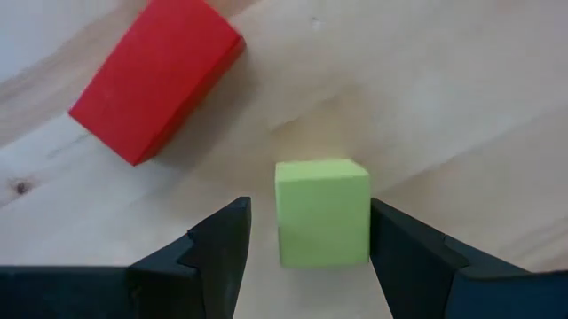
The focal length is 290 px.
If a cloth is pulled across the picture starting from the left edge, which gets covered first: the red block at column 156, row 80 or the yellow-green cube at column 321, row 211?

the red block

Which direction, left or right in the image, do you nudge the yellow-green cube at column 321, row 211 to move it nearer the red block at column 156, row 80?

left

